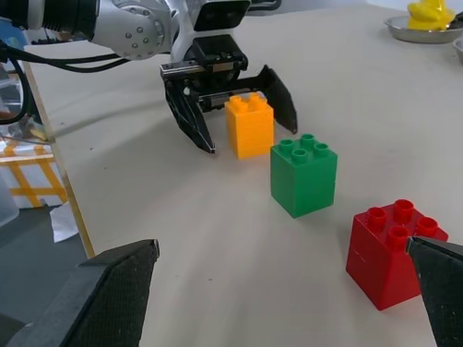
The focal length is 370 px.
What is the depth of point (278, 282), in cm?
19.8
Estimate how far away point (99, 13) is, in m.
0.325
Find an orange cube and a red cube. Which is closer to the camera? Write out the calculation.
Orange cube: at (249, 117), depth ≈ 28.7 cm
Red cube: at (380, 267), depth ≈ 17.0 cm
Depths: 17.0 < 28.7
Closer to the camera: red cube
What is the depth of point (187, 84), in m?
0.312
